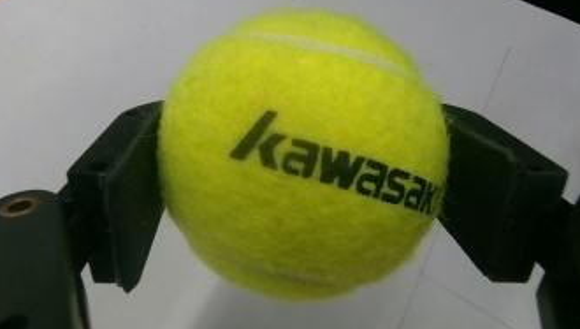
1. Let me know the depth of the yellow tennis ball at (303, 152).
0.078 meters
2. How far away from the viewer does pixel (32, 115) sit?
0.198 meters
3. Estimate the real-world distance between the yellow tennis ball at (303, 152) and pixel (368, 298).
0.126 meters
4. Pixel (382, 247) from pixel (508, 11), distance?
0.300 meters
5. How much depth separates pixel (384, 282) from pixel (72, 2)?
0.057 meters
6. What distance separates pixel (382, 247) from the camera?
0.086 meters
7. Guess how far pixel (368, 298) is from the lens.
0.180 meters
